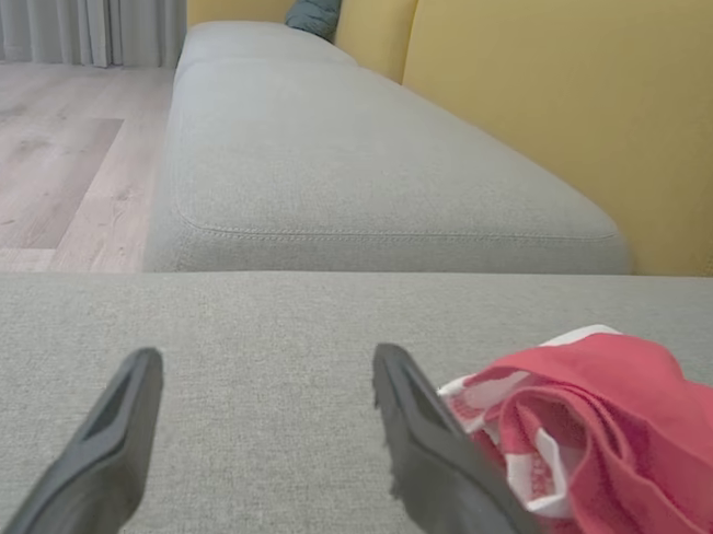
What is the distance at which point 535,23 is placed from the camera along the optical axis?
0.99 meters

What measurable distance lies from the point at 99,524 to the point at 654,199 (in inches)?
30.08

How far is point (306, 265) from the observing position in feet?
1.82

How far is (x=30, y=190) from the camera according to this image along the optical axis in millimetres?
1369

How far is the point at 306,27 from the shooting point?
224.6cm

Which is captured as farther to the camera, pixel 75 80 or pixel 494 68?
pixel 75 80

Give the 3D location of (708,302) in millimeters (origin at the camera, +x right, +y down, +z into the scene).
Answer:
(256, 28, 434)

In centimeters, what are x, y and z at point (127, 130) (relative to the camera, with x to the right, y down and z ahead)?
(-88.8, -53.6, 201.7)

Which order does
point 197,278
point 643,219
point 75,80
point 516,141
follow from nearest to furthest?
1. point 197,278
2. point 643,219
3. point 516,141
4. point 75,80

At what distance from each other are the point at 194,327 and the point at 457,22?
116.2 centimetres

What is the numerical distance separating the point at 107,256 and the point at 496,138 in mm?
822

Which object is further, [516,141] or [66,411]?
[516,141]

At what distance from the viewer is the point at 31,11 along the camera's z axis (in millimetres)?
3002

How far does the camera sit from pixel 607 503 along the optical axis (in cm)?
14.7

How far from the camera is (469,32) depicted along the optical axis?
121.6cm

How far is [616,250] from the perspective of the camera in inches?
27.00

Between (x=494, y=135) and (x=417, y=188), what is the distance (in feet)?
1.61

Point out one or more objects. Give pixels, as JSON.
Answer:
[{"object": "garment", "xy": [701, 512]}]
